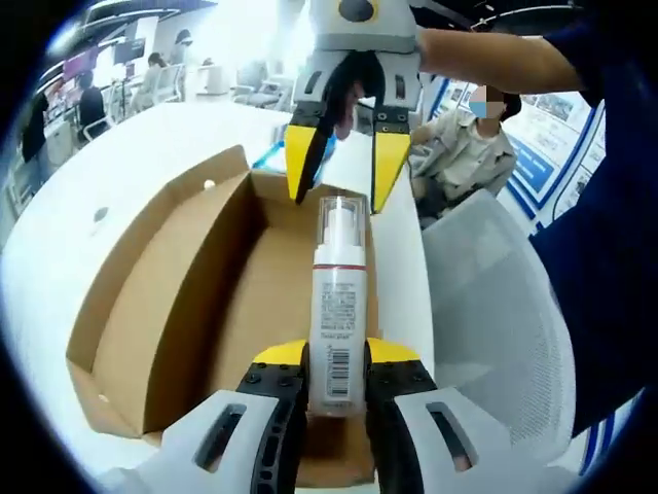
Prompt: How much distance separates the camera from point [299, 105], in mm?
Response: About 121 millimeters.

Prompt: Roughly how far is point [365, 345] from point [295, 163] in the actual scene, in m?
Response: About 0.107 meters.

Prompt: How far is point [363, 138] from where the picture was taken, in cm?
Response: About 70.1 centimeters.

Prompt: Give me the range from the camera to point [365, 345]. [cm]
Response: About 10.0 centimeters.

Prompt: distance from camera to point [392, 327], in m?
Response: About 0.255 meters.

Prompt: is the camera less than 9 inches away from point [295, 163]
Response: Yep.

